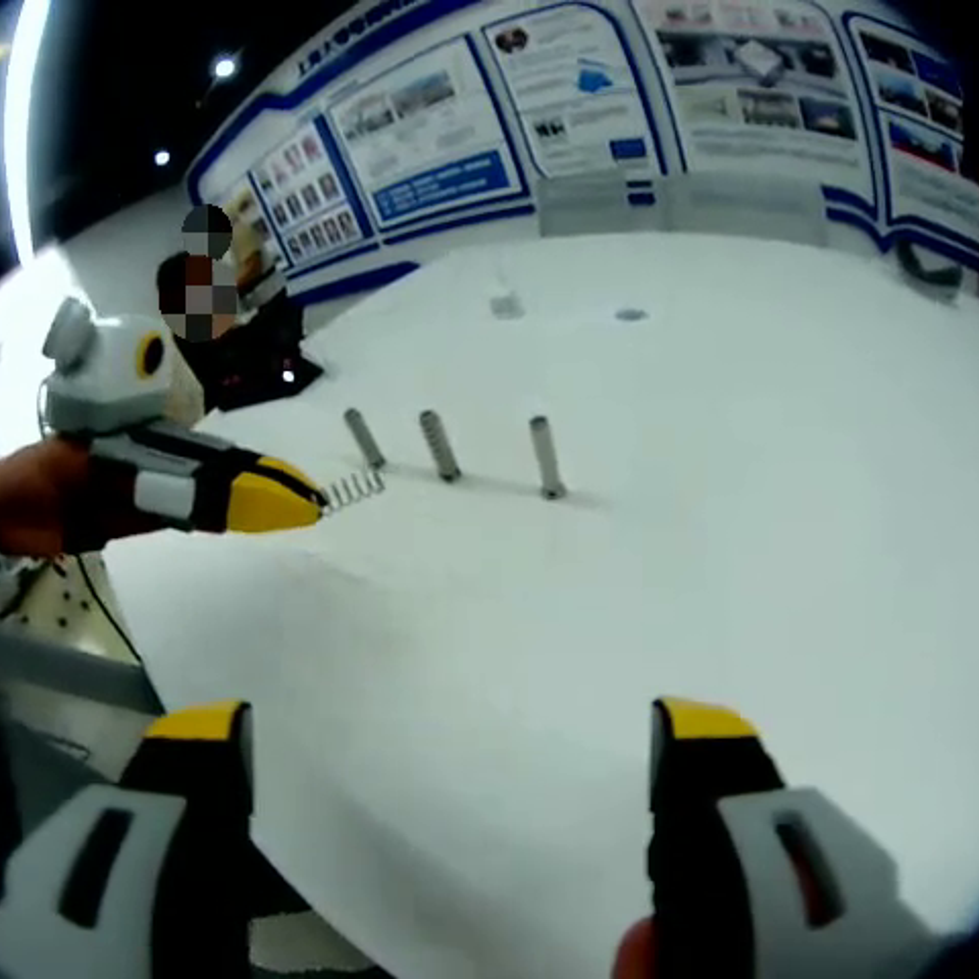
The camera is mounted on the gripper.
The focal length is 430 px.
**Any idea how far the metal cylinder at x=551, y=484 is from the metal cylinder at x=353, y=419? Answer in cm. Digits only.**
16.7

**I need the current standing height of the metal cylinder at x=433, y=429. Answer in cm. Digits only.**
5.4

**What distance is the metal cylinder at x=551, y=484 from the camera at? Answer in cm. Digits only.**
27.1

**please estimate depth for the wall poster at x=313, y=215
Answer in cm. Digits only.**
259.6

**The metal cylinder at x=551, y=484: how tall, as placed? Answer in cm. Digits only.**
5.4

